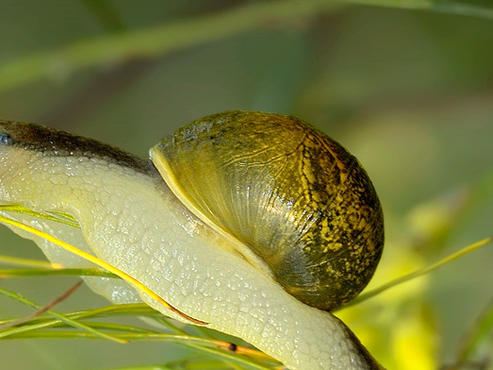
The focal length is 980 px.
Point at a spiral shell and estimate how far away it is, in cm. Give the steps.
Position in the image: (280, 199)
Opposite edges: (178, 129), (374, 267)
Span in the image = √((374 − 178)² + (267 − 129)²) = 240 px
Real span ≈ 2.3 cm
Distance = focal length × real span ÷ span in the image = 980 × 2.3 ÷ 240 = 9.4 cm
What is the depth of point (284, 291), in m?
0.10
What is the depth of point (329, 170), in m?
0.09
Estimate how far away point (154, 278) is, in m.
0.10
